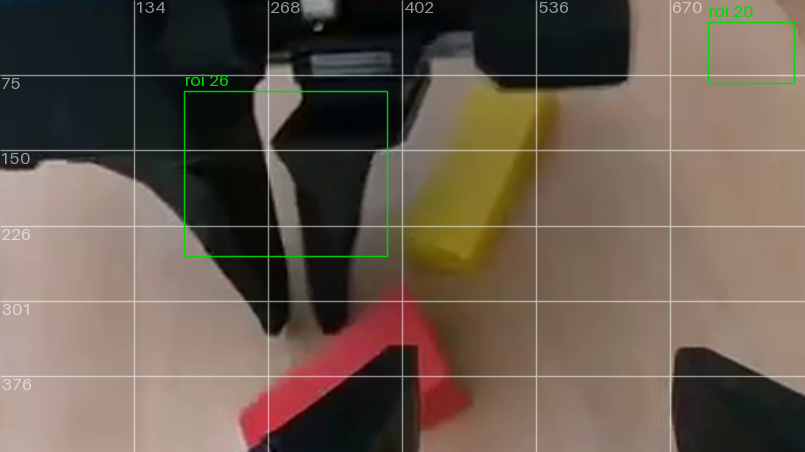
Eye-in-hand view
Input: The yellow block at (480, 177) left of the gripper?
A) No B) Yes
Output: B
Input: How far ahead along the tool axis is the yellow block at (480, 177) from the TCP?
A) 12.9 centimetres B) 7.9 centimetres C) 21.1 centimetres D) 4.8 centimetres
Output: A
